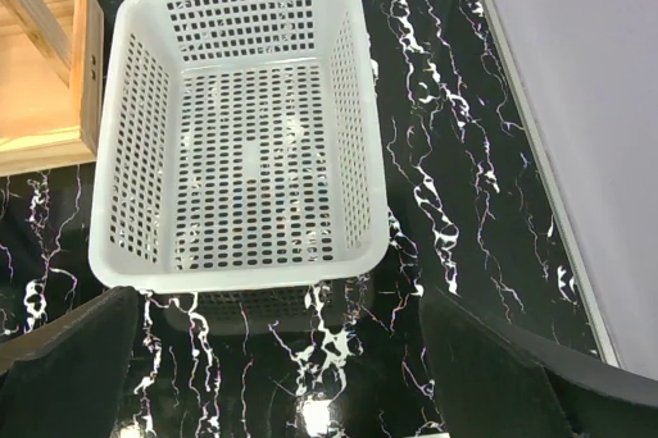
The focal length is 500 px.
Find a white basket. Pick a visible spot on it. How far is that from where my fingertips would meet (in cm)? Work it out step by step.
Where the fingertips would meet: pixel (276, 299), depth ≈ 14.9 cm
White basket: pixel (118, 151), depth ≈ 49.7 cm
Forward = object depth − fingertip depth = 49.7 − 14.9 = 34.8 cm
Right of the fingertips ≈ -16.0 cm
Down from the fingertips ≈ -10.1 cm
Total distance = √(forward² + right² + down²) = √(34.8² + (-16.0)² + (-10.1)²) = 39.6 cm
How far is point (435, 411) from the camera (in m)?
0.47
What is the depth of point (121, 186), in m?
0.49
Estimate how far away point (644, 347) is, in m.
0.44
